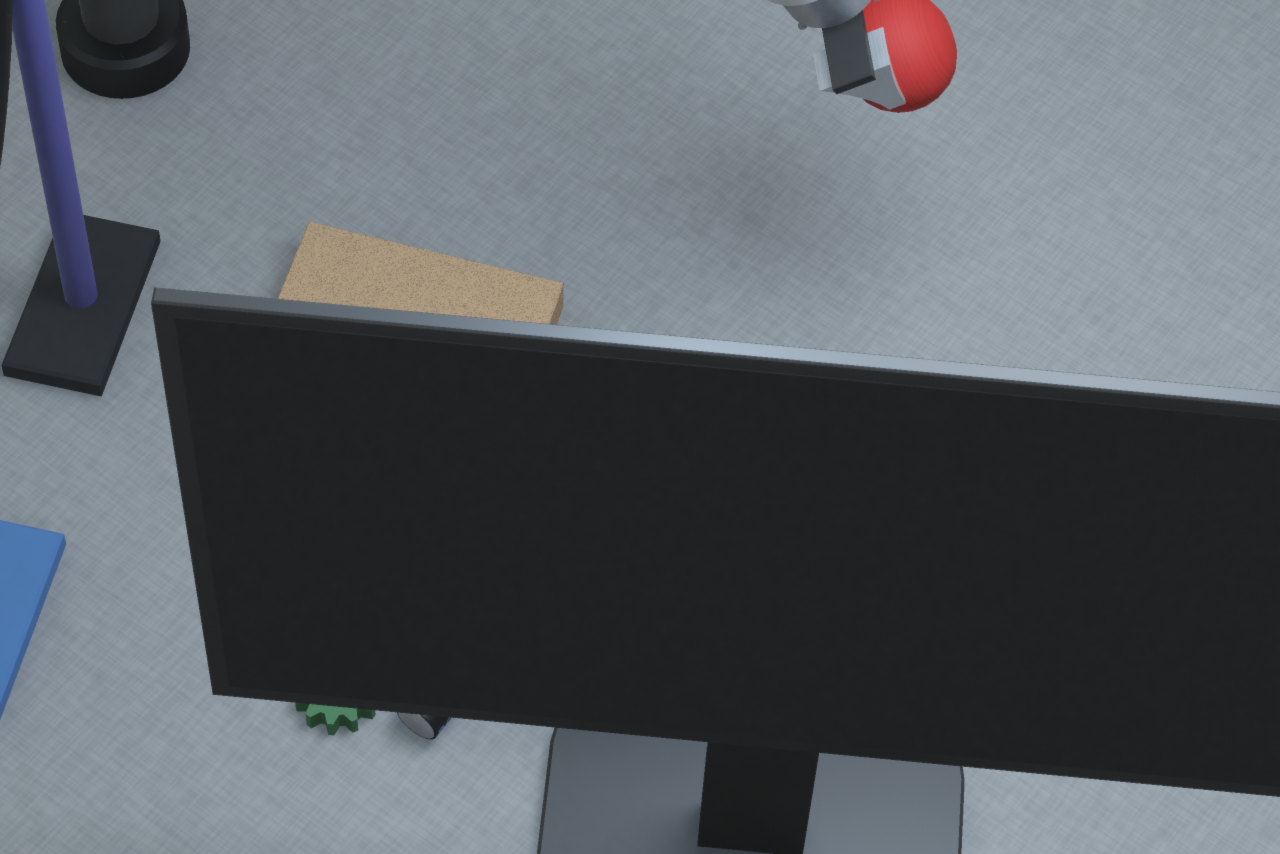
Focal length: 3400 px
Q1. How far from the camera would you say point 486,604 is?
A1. About 156 cm.

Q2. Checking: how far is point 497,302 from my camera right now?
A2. About 193 cm.

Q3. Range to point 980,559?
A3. About 148 cm.

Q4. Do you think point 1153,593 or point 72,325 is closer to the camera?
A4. Point 1153,593.

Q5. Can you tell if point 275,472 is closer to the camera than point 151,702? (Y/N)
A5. Y.

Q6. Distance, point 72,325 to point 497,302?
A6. About 24 cm.

